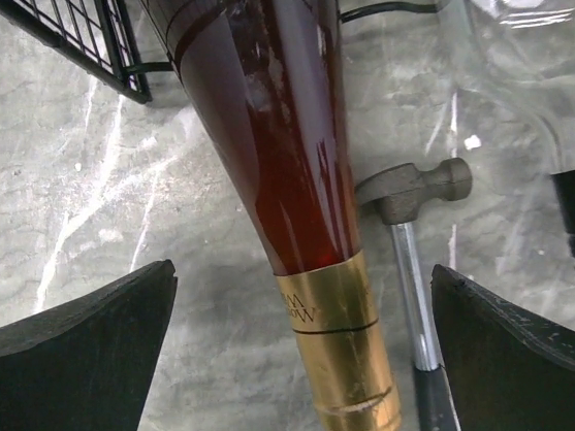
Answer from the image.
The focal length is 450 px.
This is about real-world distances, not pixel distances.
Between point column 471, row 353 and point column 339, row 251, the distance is 4.6 centimeters.
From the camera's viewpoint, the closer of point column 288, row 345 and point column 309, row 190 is point column 309, row 190.
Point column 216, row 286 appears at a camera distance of 18.7 centimeters.
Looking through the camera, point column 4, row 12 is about 8.8 centimeters away.
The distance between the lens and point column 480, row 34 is 12.3 centimeters.
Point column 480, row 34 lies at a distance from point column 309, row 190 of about 6.6 centimeters.
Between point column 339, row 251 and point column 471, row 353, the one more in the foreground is point column 471, row 353.
